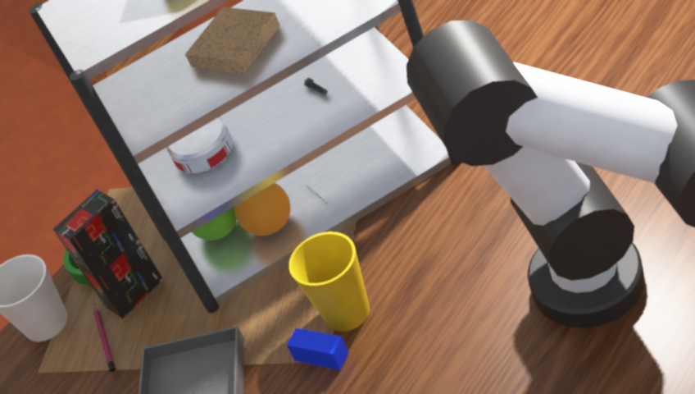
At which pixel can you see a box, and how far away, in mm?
(233, 40), 1546 mm

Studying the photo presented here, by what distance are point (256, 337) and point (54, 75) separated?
2390mm

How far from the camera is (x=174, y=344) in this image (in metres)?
1.623

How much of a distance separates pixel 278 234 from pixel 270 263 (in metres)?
0.052

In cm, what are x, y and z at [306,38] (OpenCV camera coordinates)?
(-5.2, -19.7, 154.3)

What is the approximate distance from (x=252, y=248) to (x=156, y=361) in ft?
0.675

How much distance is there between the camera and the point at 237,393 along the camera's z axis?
60.46 inches

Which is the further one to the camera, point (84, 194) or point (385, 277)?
point (84, 194)

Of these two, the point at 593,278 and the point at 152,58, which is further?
the point at 152,58

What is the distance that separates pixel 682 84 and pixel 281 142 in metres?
0.575

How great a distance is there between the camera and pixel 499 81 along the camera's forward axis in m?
1.202

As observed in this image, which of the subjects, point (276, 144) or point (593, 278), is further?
point (276, 144)

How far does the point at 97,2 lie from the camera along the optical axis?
148.1cm

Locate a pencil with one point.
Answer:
[104, 339]

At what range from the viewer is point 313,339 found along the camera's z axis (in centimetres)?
154.2

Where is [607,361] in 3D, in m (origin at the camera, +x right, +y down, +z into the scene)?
(0.302, 0.191, 1.438)

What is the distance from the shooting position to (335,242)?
61.41 inches

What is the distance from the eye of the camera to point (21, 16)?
4.105 meters

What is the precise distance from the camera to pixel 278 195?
1.685 m
